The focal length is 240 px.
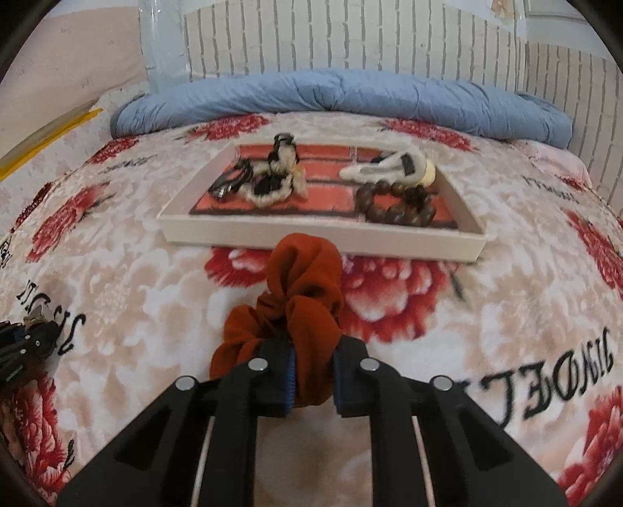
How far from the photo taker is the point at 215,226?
0.672ft

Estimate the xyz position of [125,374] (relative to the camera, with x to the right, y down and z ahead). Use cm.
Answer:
(-14.6, 9.2, 12.7)

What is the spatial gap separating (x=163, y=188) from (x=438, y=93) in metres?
0.840

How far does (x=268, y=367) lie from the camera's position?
0.246 feet

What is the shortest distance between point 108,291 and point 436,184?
437mm

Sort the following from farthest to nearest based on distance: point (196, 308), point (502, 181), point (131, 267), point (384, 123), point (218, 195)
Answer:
point (384, 123)
point (502, 181)
point (218, 195)
point (131, 267)
point (196, 308)

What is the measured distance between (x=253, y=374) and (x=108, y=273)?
0.248 meters

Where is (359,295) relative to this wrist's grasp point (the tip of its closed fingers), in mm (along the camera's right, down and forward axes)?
(37, -5, 59)

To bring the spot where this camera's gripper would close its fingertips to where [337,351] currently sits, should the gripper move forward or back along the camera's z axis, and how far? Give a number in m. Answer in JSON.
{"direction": "back", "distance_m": 0.042}

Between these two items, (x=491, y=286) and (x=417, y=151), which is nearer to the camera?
(x=491, y=286)

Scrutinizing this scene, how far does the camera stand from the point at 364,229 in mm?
192

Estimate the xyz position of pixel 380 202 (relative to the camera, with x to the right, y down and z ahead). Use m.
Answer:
(0.083, -0.065, 0.280)

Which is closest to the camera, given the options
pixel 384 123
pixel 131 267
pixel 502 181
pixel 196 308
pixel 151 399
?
pixel 151 399

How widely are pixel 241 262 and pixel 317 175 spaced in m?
0.180

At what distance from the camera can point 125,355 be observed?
0.455 feet

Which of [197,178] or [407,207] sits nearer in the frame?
[407,207]

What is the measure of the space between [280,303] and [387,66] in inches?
48.39

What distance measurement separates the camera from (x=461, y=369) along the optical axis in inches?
5.33

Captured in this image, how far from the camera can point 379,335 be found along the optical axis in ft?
0.531

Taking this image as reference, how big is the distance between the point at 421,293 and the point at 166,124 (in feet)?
3.263

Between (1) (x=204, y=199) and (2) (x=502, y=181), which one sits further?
(2) (x=502, y=181)

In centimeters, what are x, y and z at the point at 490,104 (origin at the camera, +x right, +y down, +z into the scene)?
(62.0, -52.8, 53.3)

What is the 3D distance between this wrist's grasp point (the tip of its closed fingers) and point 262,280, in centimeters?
8.4

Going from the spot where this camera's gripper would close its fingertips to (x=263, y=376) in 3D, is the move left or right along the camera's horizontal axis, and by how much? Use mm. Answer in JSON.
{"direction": "left", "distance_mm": 17}

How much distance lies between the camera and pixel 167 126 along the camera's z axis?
710 millimetres

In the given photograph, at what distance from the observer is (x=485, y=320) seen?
0.531 ft

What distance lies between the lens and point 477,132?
600 millimetres
